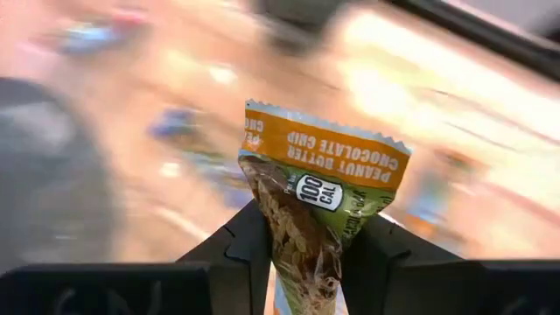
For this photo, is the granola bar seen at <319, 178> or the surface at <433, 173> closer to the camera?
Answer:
The granola bar seen at <319, 178> is in front.
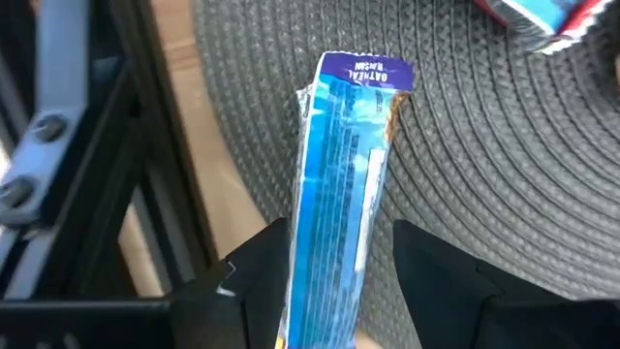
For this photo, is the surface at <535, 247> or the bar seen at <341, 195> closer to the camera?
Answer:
The bar seen at <341, 195> is in front.
